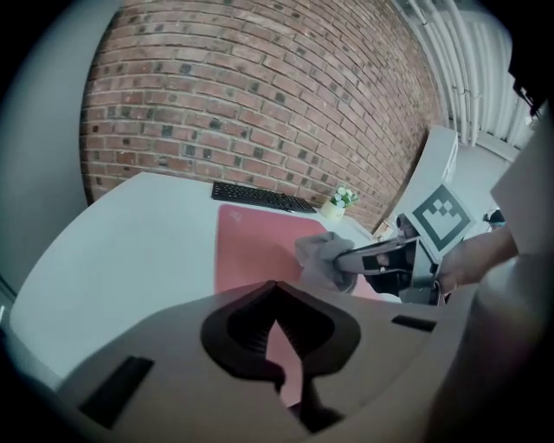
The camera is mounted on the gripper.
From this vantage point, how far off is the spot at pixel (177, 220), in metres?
0.25m
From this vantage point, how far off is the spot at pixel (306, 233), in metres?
0.42m
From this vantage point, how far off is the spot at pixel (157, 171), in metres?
0.39m
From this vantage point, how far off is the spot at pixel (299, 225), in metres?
0.45m
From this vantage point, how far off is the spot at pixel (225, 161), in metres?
0.47m
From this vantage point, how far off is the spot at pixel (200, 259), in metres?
0.20m
